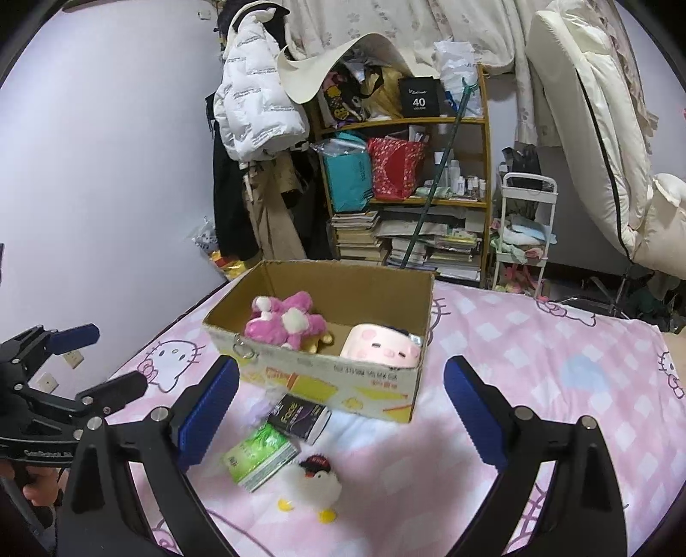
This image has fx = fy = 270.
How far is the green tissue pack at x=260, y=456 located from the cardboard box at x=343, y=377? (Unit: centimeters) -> 12.0 centimeters
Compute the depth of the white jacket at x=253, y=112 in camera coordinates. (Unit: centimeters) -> 70.0 centimeters
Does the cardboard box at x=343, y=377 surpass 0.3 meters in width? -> no
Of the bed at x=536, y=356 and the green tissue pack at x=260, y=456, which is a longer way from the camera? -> the bed
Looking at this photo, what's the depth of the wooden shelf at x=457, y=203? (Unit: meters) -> 0.909 meters
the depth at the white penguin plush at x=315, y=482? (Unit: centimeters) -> 19.2 centimeters
